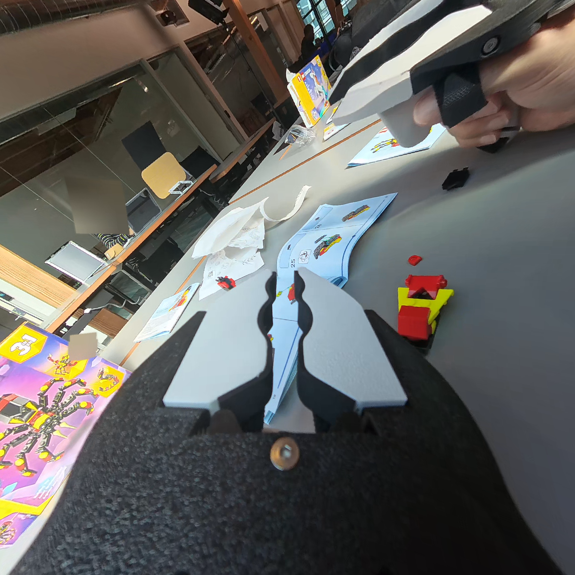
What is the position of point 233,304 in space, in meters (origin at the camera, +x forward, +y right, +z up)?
(0.097, -0.022, -0.007)

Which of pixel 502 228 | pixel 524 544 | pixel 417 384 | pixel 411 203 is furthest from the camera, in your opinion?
pixel 411 203

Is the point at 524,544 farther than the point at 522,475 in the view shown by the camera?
No

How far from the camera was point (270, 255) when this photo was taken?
0.353 m

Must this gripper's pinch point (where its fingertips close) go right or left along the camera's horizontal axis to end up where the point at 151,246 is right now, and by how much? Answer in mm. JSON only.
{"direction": "left", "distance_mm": 972}

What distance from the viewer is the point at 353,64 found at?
179 mm

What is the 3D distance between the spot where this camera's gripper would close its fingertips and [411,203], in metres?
0.174

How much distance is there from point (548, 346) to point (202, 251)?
39.4cm

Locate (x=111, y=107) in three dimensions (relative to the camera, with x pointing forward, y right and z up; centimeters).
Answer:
(364.7, -265.6, 271.9)

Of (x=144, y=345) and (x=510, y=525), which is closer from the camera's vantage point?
(x=510, y=525)

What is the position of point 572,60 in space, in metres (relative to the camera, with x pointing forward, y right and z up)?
(0.138, 0.164, 0.130)

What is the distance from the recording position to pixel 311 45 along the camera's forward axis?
4731mm

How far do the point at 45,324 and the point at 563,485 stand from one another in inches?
80.51

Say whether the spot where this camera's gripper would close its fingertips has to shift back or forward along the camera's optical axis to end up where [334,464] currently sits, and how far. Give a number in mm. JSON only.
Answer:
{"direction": "back", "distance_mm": 96}

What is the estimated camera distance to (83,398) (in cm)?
29.8

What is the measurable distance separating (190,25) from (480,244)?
705.9cm

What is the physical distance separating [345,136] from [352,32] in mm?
911

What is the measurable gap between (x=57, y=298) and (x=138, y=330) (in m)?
2.107

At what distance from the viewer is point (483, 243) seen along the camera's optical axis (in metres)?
0.166

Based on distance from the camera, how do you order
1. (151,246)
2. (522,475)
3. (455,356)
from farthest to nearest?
1. (151,246)
2. (455,356)
3. (522,475)

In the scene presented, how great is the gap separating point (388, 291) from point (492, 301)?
0.204ft

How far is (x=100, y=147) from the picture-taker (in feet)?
11.357

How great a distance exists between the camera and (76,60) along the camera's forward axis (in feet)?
10.787

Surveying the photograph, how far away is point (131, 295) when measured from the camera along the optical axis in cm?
413.2

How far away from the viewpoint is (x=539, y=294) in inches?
5.01

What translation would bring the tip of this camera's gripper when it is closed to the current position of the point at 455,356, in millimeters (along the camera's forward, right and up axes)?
(-12, 92, -47)
